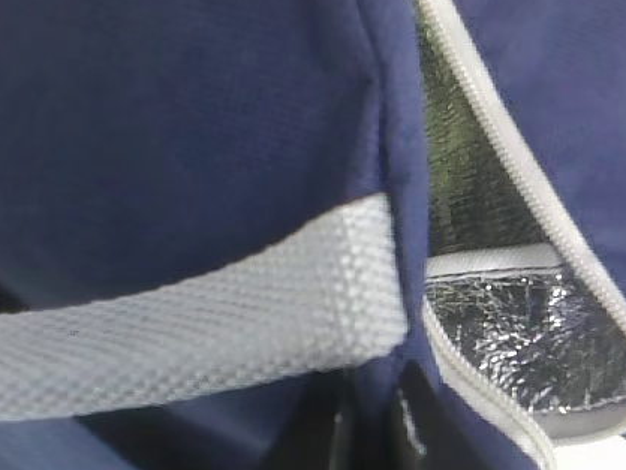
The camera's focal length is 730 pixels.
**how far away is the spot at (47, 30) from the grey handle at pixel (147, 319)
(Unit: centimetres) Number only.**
4.3

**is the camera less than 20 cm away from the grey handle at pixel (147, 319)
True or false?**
true

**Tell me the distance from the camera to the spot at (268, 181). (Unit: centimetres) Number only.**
10.4

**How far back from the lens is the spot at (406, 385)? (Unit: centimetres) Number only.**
10.4

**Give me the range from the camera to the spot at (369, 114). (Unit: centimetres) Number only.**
9.6

